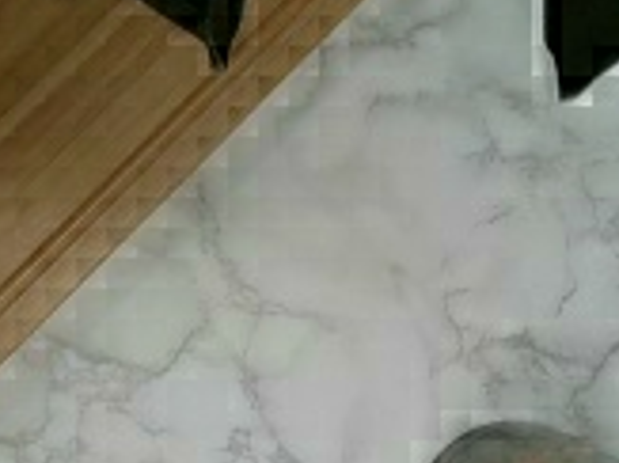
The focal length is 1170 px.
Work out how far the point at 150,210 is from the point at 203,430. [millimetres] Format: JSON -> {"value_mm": 105}
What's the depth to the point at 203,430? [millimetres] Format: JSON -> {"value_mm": 536}
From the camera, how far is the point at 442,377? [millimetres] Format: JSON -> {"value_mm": 556}
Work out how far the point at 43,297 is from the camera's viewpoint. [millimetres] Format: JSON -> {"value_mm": 513}
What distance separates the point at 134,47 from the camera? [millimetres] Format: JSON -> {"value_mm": 519}
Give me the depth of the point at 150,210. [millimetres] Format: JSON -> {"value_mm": 525}
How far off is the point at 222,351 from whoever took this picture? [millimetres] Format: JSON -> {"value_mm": 538}
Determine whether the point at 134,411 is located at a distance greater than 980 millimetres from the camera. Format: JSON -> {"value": false}
